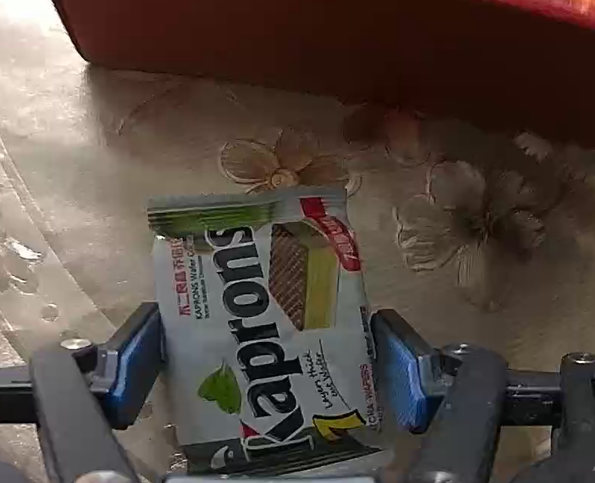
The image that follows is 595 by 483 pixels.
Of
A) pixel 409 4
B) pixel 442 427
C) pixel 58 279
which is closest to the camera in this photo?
pixel 442 427

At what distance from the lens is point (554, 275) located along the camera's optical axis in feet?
0.594

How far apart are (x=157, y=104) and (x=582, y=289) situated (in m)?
0.159

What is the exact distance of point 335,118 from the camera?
0.601 ft

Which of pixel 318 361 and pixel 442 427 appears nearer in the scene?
pixel 442 427

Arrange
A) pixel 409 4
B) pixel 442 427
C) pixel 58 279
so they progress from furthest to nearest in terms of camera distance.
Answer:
pixel 58 279 > pixel 409 4 > pixel 442 427

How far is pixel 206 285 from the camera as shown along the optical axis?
5.55 inches

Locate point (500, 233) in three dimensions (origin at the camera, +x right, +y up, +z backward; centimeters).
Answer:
(6.8, 0.2, -18.1)

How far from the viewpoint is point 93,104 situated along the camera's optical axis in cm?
17.5

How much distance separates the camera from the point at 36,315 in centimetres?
15.9

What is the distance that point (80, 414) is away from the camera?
7.8cm

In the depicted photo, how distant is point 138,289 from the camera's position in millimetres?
164

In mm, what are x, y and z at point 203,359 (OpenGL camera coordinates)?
(-23, -29, -137)

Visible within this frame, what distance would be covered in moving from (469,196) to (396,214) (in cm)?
2.7

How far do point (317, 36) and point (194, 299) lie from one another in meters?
0.078

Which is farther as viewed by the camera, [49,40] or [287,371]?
[49,40]

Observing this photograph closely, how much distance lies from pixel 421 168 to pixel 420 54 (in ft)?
0.142

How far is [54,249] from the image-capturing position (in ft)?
0.537

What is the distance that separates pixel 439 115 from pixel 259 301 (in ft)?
0.305

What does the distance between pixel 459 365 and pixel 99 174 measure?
124 millimetres

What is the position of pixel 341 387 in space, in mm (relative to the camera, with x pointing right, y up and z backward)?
(11, -37, -139)

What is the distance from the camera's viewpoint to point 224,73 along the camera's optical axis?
0.175 metres

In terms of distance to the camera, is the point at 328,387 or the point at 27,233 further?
the point at 27,233
